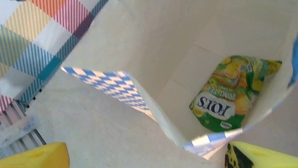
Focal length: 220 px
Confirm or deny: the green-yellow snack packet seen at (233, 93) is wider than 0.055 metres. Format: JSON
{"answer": true}
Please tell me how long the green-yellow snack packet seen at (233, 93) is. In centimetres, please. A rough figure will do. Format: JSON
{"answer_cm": 15}
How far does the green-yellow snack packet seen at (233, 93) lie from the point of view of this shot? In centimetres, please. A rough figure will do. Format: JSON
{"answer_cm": 36}
